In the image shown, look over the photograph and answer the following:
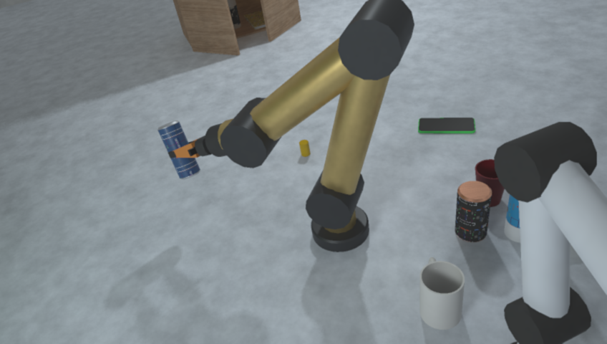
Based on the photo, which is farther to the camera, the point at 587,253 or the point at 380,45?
the point at 380,45

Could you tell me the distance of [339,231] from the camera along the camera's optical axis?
1.01 metres

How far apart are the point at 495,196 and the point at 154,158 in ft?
3.26

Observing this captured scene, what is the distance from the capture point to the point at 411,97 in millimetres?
1514

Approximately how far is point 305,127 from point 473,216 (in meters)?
0.67

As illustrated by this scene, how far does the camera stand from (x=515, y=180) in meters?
0.54

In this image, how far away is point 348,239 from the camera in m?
1.00

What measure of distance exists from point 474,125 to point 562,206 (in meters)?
0.86

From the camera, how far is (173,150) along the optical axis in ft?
3.46

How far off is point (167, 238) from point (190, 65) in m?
1.09

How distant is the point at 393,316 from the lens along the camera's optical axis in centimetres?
87.2

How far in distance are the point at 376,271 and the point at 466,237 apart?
0.675 feet

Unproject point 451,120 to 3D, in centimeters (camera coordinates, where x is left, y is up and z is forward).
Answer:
(-43.4, 15.0, 135.4)

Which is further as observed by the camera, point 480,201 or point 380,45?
point 480,201

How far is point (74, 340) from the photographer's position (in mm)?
939

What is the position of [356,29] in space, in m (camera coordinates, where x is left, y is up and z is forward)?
(-0.081, 0.215, 0.698)

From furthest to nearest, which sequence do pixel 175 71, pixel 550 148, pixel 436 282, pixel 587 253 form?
1. pixel 175 71
2. pixel 436 282
3. pixel 550 148
4. pixel 587 253

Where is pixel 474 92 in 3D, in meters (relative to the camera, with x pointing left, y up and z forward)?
(-0.549, 0.256, 1.479)

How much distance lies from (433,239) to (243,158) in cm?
45.0

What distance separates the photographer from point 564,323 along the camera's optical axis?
610 millimetres

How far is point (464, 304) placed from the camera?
0.87 metres

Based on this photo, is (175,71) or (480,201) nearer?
(480,201)

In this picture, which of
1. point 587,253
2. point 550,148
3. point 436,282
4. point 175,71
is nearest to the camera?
point 587,253
